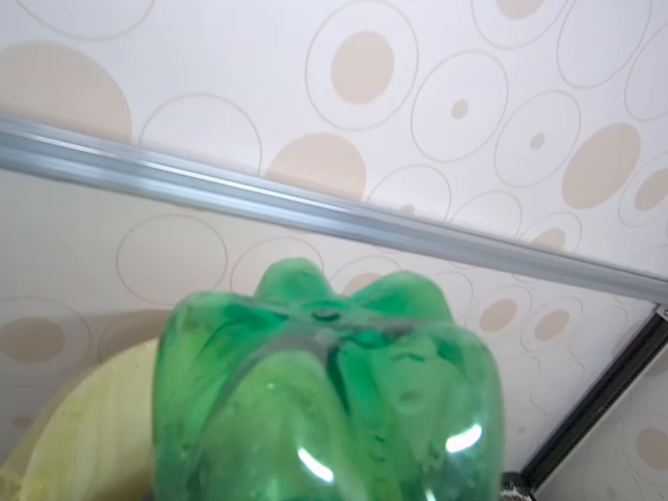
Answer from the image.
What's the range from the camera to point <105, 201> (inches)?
14.5 in
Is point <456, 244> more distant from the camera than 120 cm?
no
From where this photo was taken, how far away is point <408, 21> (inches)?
14.2 in
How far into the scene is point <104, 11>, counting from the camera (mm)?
294 mm
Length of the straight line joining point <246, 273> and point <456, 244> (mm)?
230 mm
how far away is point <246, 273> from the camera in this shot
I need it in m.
0.457 m
